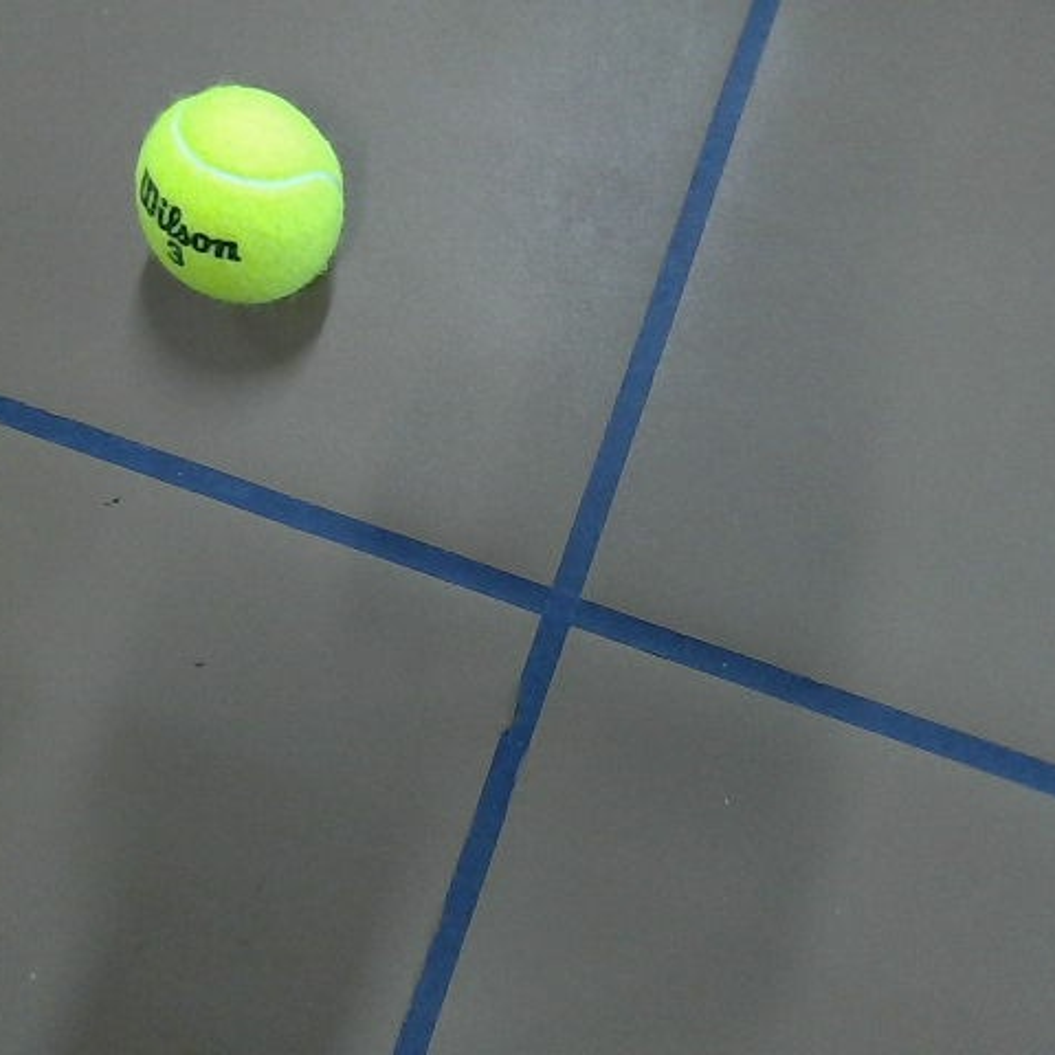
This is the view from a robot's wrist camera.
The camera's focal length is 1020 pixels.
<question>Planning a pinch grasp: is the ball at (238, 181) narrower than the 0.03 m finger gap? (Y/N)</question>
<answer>N</answer>
